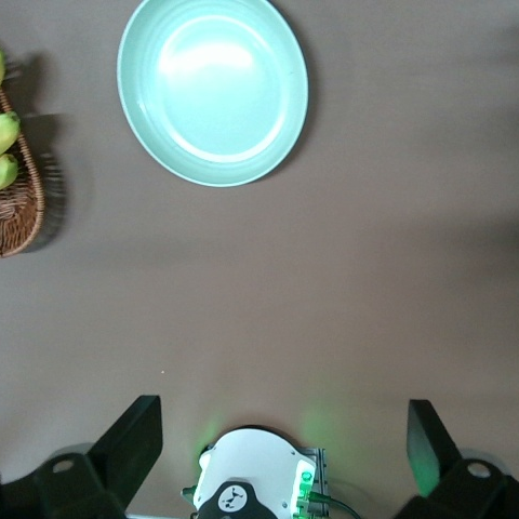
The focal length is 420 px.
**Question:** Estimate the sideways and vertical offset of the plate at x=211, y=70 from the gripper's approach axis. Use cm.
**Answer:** It's 9.5 centimeters to the left and 23.9 centimeters up.

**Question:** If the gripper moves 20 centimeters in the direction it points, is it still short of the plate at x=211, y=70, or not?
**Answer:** Yes

